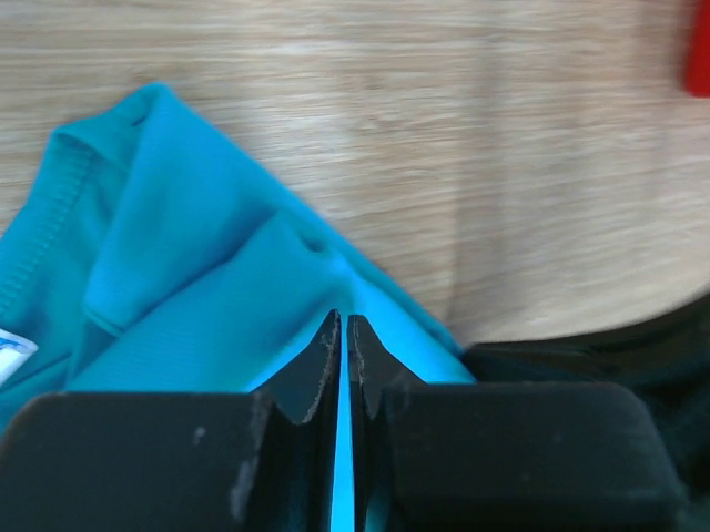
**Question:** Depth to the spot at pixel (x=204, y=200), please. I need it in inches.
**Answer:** It's roughly 5.9 inches from the lens.

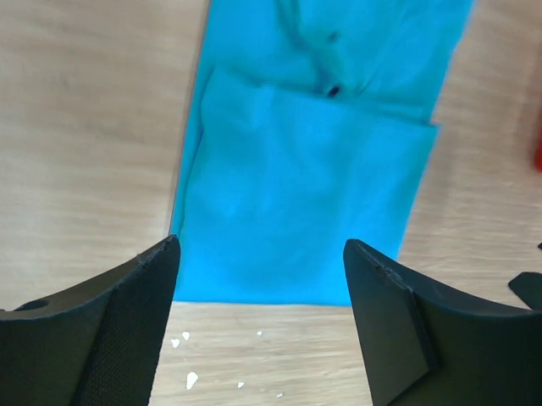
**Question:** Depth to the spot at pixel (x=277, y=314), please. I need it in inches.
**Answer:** It's roughly 12.0 inches from the lens.

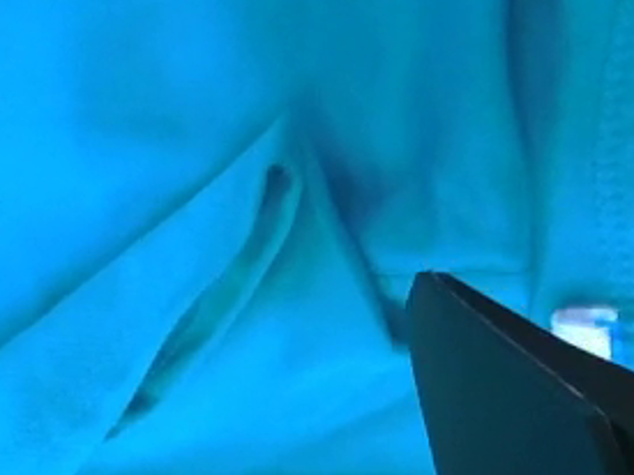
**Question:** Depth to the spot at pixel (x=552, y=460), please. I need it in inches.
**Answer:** It's roughly 3.9 inches from the lens.

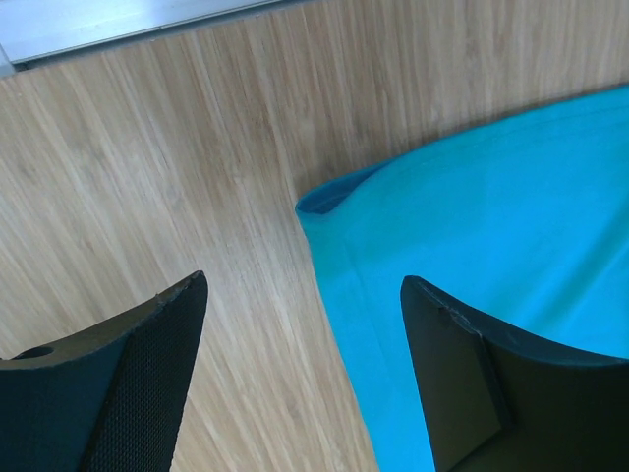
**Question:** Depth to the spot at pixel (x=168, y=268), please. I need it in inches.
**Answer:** It's roughly 7.1 inches from the lens.

